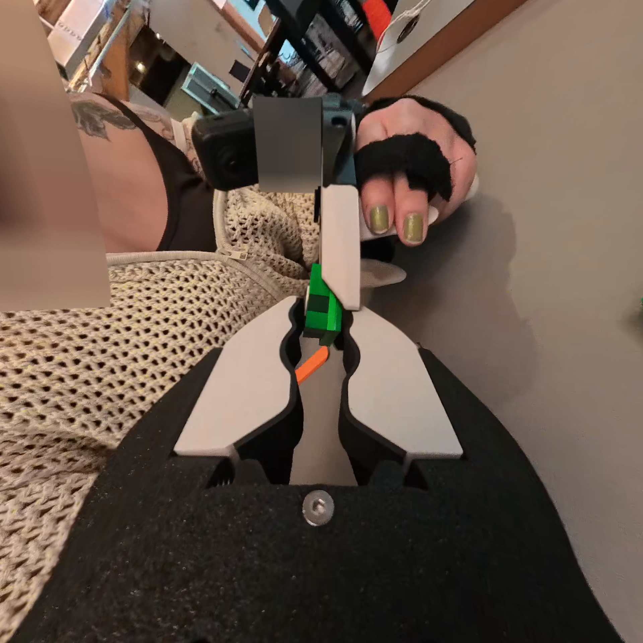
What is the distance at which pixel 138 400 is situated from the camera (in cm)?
19.4

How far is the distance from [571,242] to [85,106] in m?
0.420

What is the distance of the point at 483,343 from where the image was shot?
16.8cm

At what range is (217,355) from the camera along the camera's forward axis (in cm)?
9.0

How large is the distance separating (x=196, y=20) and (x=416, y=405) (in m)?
6.445

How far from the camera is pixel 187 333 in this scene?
8.38 inches

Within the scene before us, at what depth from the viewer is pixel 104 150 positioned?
25.4 cm

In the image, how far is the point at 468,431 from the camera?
2.64 inches

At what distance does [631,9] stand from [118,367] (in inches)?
16.38

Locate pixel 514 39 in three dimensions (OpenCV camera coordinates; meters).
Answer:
(0.176, -0.257, 0.246)

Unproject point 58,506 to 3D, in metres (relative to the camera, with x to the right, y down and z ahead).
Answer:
(-0.151, 0.106, 0.155)

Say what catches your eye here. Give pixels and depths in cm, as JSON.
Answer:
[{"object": "grey table", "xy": [521, 382], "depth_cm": 14.5}, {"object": "green assembly", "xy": [322, 313], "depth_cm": 11.9}]

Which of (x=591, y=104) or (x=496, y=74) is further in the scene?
(x=496, y=74)

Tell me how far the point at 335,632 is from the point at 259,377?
56 millimetres

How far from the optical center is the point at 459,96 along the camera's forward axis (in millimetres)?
273

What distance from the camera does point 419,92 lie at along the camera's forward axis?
1.107 feet

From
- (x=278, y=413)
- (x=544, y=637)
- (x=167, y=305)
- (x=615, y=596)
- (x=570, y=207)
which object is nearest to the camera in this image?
(x=544, y=637)

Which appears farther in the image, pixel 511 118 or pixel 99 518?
pixel 511 118
